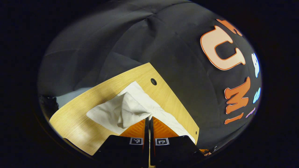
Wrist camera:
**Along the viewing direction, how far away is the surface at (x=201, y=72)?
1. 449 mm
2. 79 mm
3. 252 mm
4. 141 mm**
1. 449 mm

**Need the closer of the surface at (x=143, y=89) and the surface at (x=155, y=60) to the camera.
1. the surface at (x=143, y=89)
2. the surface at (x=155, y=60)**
1. the surface at (x=143, y=89)

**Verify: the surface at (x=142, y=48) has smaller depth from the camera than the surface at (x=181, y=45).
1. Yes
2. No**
2. No

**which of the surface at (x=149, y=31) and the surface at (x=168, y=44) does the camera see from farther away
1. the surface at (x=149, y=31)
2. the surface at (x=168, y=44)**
2. the surface at (x=168, y=44)

